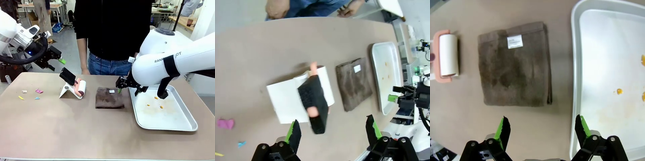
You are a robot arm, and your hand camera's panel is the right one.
The segment joining the limp folded brown cloth at column 515, row 67 and the spot at column 501, row 110 has a length of 11.2cm.
The distance from the camera to the spot at column 452, row 71 is 25.1cm.
Out of the spot at column 633, row 129 and the spot at column 528, row 155, closest to the camera is the spot at column 633, row 129.
Along the camera's viewing axis, the limp folded brown cloth at column 515, row 67 is 24.1cm out.
The Euclidean distance from the spot at column 523, row 38 to the spot at column 633, row 129 measures 31.9cm.
Out of the spot at column 501, row 110 and the spot at column 523, row 38, closest to the camera is the spot at column 523, row 38.
From where the picture was taken, the spot at column 617, row 81 is about 20.7cm away.
